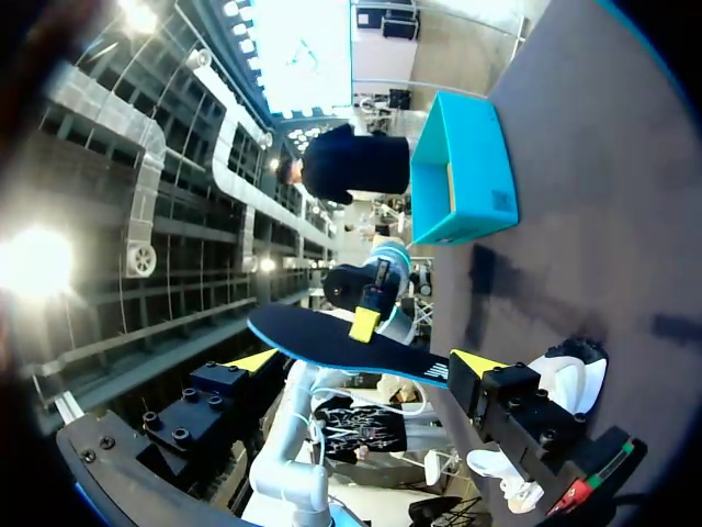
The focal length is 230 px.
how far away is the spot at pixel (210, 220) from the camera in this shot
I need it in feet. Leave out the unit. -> 13.0
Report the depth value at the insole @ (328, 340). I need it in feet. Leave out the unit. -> 0.7
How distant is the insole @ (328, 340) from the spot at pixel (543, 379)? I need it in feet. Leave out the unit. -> 0.8
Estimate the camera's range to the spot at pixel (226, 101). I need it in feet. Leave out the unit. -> 10.3
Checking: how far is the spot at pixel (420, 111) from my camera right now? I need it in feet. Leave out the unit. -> 12.0
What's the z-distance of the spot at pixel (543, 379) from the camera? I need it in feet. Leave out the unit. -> 0.6
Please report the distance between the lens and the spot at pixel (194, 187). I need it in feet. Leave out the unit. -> 10.9
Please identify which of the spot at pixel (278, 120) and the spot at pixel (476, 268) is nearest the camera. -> spot at pixel (476, 268)
